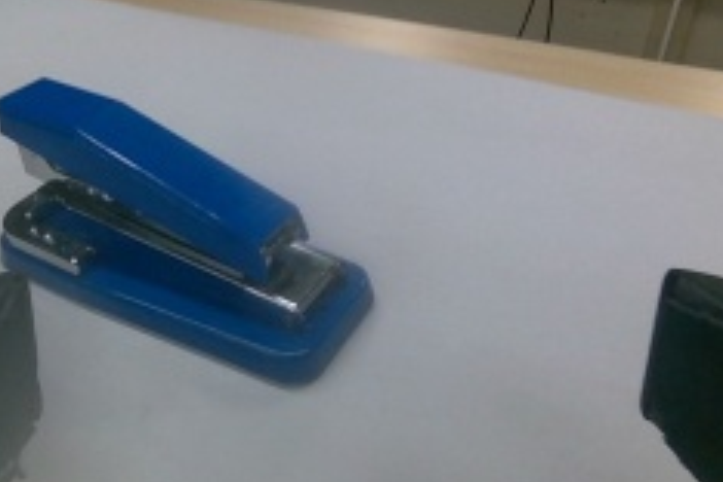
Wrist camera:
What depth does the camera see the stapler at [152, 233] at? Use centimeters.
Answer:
Estimated at 22 cm.
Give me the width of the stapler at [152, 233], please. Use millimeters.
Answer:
Maybe 57 mm.
